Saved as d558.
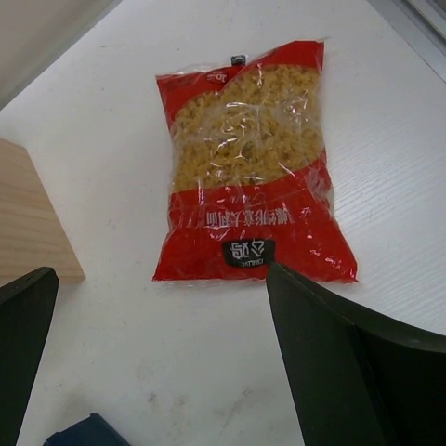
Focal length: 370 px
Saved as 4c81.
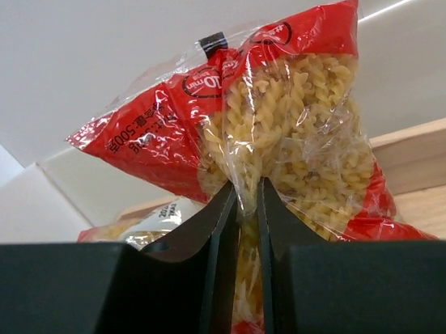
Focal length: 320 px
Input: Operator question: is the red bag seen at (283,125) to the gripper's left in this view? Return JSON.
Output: {"estimate": false}
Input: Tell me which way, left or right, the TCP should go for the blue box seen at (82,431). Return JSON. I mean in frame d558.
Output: {"estimate": "left"}
